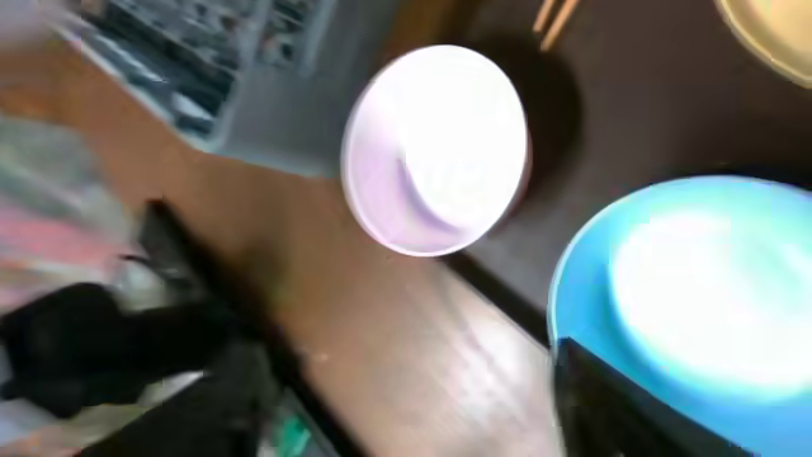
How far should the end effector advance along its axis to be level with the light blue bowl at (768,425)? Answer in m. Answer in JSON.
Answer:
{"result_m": 0.049}
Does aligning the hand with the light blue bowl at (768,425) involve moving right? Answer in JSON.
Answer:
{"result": true}
